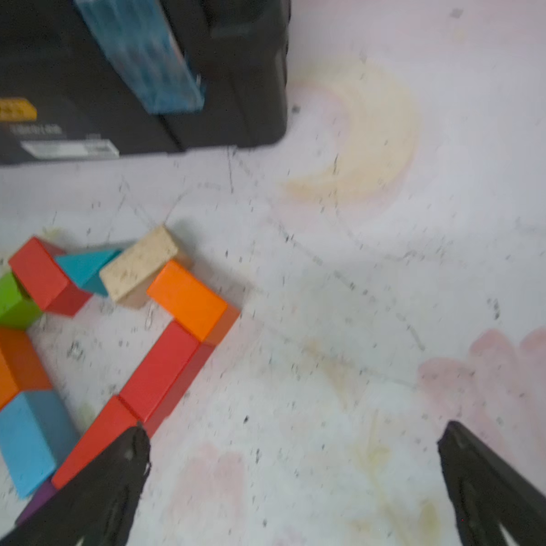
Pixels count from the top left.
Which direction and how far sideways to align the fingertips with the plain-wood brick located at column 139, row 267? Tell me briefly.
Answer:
About 4.5 inches to the left, I think.
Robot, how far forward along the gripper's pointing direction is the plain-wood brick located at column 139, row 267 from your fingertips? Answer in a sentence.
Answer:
That'd be 5.7 inches.
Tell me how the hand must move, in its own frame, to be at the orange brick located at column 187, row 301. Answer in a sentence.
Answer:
Move 2.9 inches to the left, 1.2 inches down and 4.9 inches forward.
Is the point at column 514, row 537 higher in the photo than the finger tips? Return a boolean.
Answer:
False.
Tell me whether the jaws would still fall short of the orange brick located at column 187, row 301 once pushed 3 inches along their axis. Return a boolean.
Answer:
true
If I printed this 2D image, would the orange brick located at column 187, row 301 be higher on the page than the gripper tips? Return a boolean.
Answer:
True.
